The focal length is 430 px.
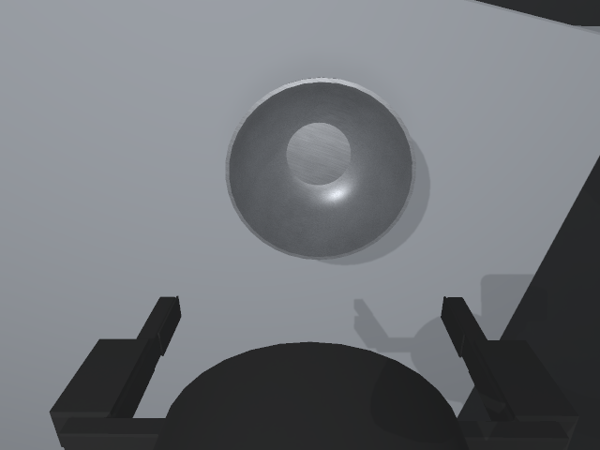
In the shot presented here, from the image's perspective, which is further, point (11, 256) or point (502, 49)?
point (11, 256)

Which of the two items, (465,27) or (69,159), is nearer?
(465,27)

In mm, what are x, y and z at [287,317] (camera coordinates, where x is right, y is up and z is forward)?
(-14, -105, 485)

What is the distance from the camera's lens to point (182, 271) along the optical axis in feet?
1.514

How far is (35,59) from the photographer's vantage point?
37.0cm

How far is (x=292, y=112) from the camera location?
374mm

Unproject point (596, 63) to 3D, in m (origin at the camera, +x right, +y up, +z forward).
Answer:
(0.253, 0.138, 0.363)

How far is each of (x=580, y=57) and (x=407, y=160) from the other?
17.6 cm

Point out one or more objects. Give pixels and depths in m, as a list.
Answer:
- bowl (321,169): 0.404 m

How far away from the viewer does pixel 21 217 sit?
437mm

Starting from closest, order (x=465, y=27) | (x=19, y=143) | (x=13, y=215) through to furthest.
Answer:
(x=465, y=27), (x=19, y=143), (x=13, y=215)

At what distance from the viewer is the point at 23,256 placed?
45.7 centimetres

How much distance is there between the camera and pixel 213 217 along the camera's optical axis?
433mm

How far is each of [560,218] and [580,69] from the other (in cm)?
14.2

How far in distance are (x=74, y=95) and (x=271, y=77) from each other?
17.8cm

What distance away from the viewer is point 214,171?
41.1cm

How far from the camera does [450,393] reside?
531mm

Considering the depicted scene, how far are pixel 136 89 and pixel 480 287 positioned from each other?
1.310 feet
